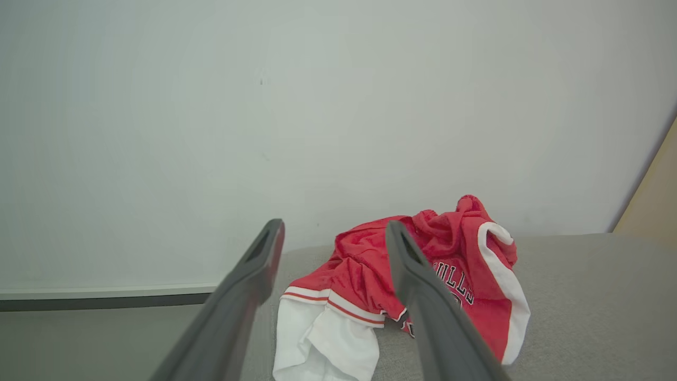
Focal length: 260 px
Q: Please tell me the depth of the spot at pixel <323, 235> as seen from the camera.
A: 28.9 inches
Q: checking depth order, the spot at pixel <138, 173> or the spot at pixel <231, 294> nearer the camera?
A: the spot at pixel <231, 294>
Q: Please report the distance between the lens and the spot at pixel <303, 64>.
A: 21.2 inches
